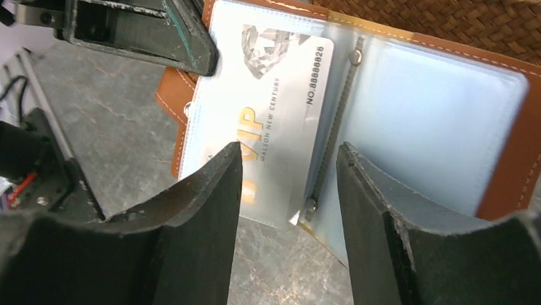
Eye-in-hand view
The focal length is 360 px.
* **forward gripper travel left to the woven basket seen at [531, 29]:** 11.3 cm
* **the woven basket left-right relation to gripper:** Right
